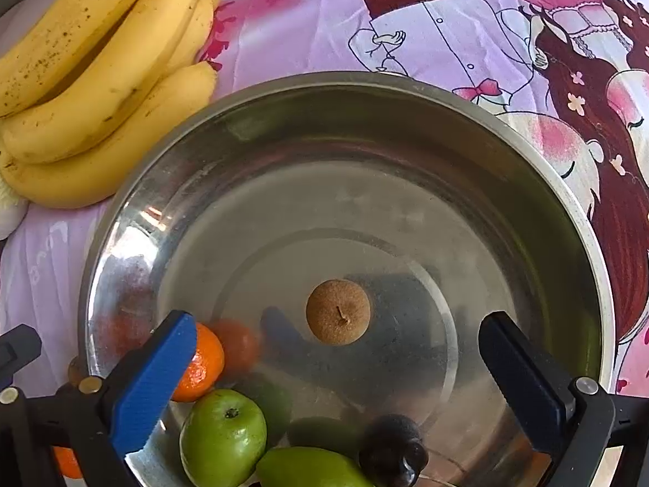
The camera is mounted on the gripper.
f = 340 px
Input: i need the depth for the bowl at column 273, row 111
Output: roughly 5.6 in
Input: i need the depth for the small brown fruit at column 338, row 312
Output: roughly 4.7 in
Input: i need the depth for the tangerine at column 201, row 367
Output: roughly 4.7 in
